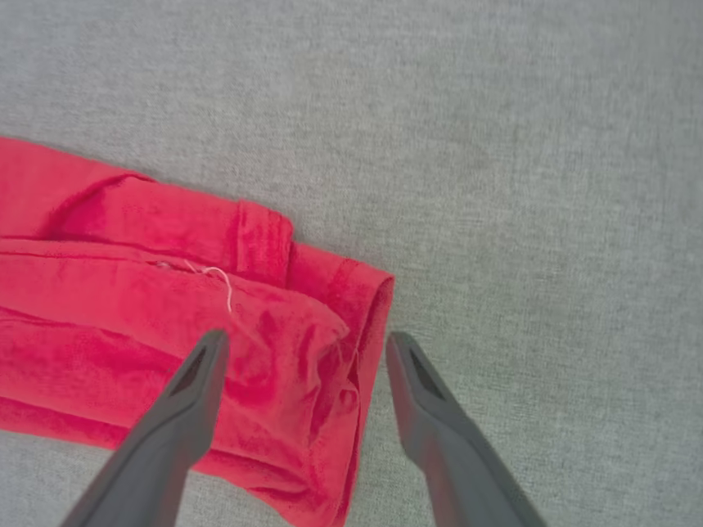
Which one is closer up, the point at column 461, row 383 or the point at column 425, row 386?
(A) the point at column 461, row 383
(B) the point at column 425, row 386
B
Which has the larger distance to the camera, the point at column 353, row 277 or the point at column 357, row 180?
(A) the point at column 357, row 180
(B) the point at column 353, row 277
A
What is the distance between the camera and the red cloth @ column 24, row 304?
(A) 7.5 centimetres
(B) 15.0 centimetres
B
Can you estimate how far the point at column 425, row 386 is from the point at column 283, row 341?
(A) 5.2 centimetres
(B) 2.6 centimetres
A
How far is the point at column 461, row 383 away from the red cloth @ column 24, row 304?
(A) 18.1 centimetres
(B) 76.5 centimetres
(C) 37.2 centimetres
A
Let me check the distance from the point at column 353, row 277 to the point at column 211, row 123.
(A) 9.7 centimetres
(B) 5.9 centimetres
A
